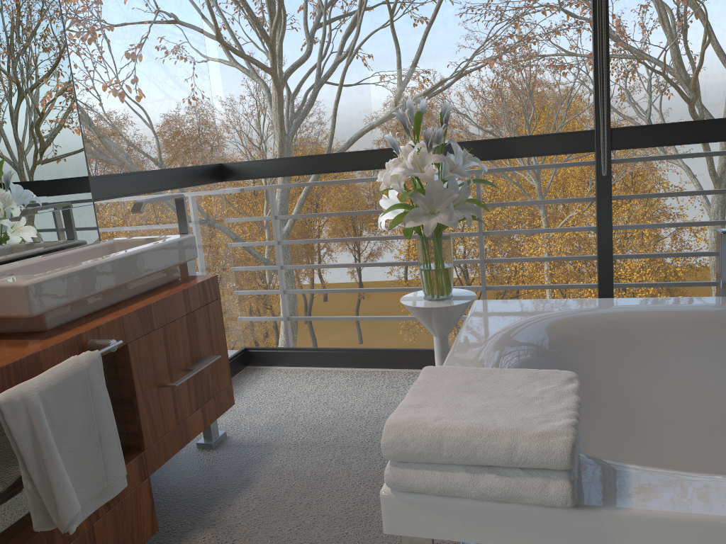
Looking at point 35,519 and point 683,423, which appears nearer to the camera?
point 35,519

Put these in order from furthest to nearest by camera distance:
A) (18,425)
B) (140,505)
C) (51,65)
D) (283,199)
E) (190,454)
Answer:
(283,199), (190,454), (51,65), (140,505), (18,425)

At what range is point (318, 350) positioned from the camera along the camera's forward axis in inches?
127

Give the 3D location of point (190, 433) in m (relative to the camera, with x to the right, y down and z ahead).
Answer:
(-0.55, 0.53, 2.00)

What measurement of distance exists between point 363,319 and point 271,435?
4738mm

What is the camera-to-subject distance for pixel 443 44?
15.3 feet

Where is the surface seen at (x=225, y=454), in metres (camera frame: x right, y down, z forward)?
(-0.52, 0.72, 2.39)

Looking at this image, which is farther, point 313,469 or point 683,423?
point 313,469

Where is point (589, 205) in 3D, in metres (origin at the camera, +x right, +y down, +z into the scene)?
(12.00, -3.18, 33.29)

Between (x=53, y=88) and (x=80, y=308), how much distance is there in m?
0.86

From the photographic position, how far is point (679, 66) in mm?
12355

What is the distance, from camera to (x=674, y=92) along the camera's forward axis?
4.00 m

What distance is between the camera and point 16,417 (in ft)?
4.17

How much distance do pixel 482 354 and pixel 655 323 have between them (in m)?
0.65

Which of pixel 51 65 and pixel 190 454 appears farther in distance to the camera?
pixel 190 454

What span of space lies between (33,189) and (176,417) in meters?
0.85

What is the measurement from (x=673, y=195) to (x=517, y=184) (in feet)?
91.8

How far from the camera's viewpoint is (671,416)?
193 cm

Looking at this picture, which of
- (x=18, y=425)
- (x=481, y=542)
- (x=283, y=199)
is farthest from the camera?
(x=283, y=199)

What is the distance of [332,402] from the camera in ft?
9.14

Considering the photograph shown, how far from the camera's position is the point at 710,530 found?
95 cm

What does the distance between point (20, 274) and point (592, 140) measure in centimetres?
220

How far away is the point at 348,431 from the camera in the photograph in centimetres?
249
